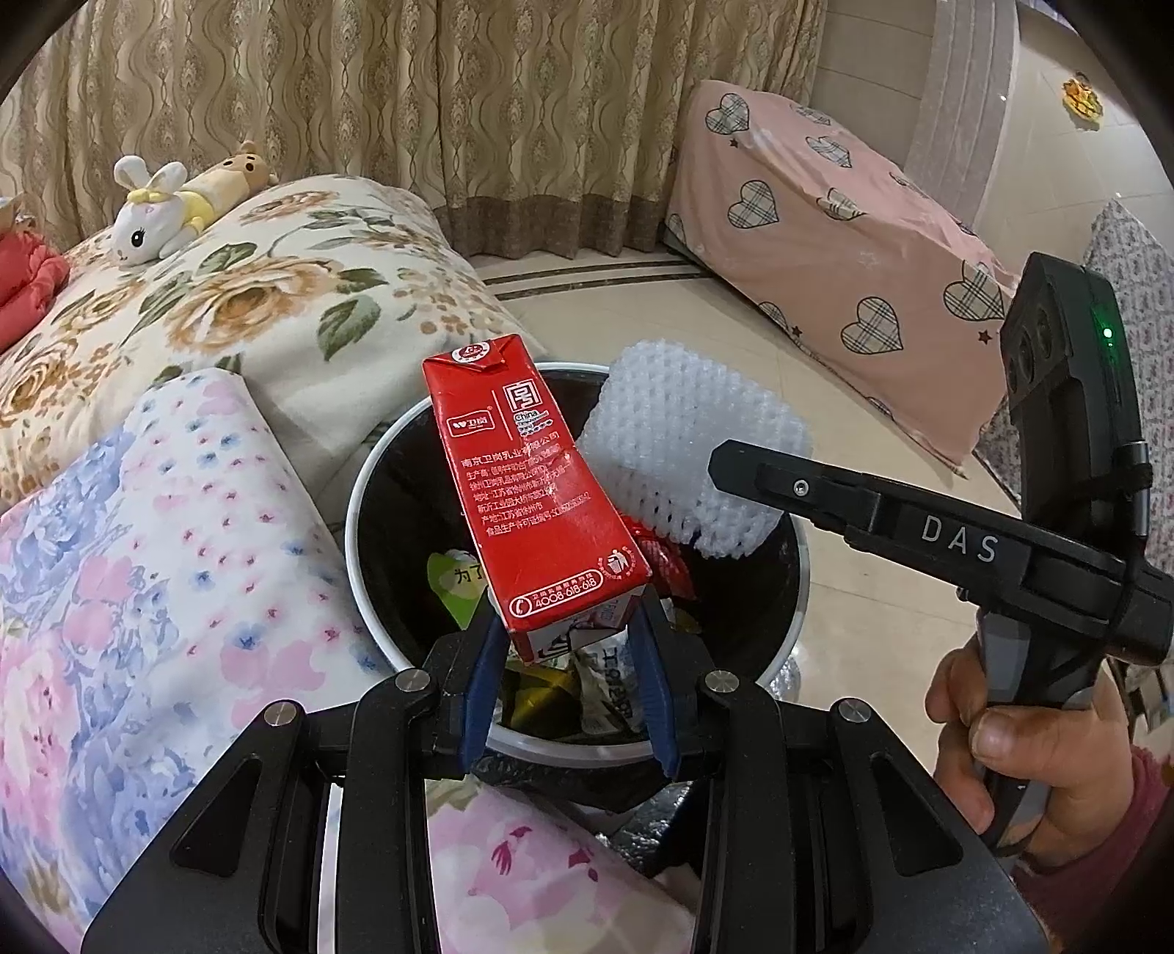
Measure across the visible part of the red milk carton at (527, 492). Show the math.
Actual size ≈ 3.0 cm
Edge pixels: (467, 521), (586, 464)
Size in pixels = √((586 − 467)² + (521 − 464)²) = 132 px
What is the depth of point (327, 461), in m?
0.357
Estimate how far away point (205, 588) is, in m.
0.169
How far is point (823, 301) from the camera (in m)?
1.187
